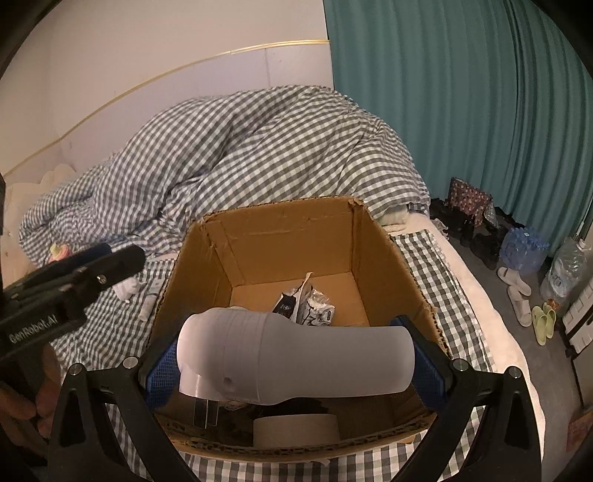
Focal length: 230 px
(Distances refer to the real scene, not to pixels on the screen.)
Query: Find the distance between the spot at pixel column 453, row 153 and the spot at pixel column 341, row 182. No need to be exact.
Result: Somewhere around 148 cm.
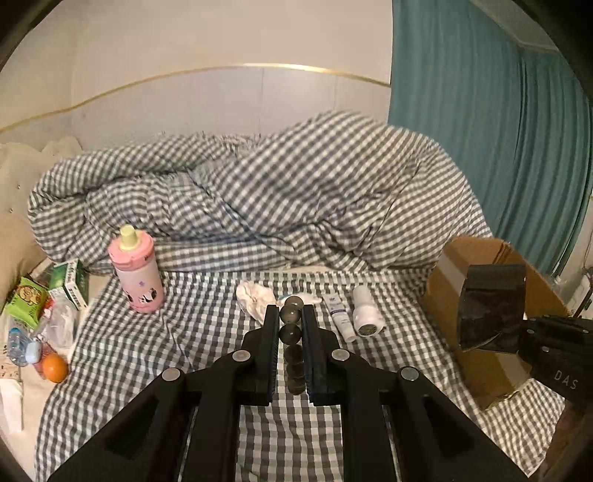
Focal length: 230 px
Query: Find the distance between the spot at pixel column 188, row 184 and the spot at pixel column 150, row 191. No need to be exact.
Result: Somewhere around 9 cm.
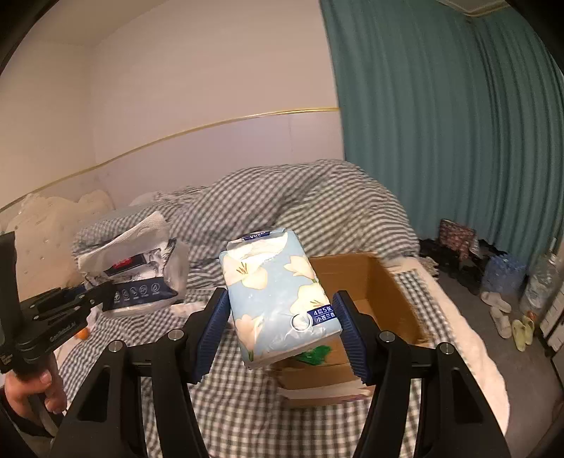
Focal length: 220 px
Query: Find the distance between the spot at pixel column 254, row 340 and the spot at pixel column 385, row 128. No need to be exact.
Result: Somewhere around 158 cm.
